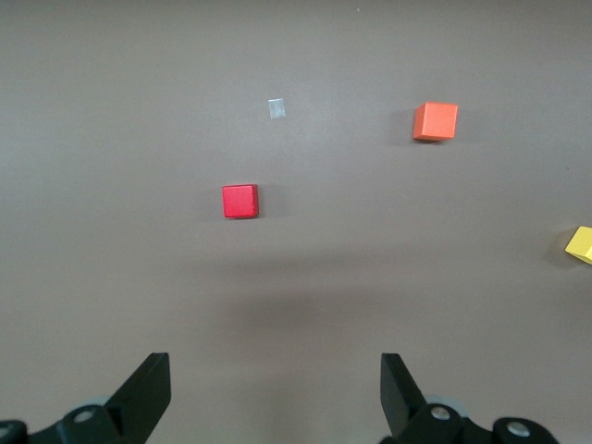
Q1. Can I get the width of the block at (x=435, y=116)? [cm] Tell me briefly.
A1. The breadth of the block at (x=435, y=116) is about 6.0 centimeters.

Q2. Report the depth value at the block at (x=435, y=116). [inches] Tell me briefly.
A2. Measured from the camera, the block at (x=435, y=116) is 20.9 inches away.

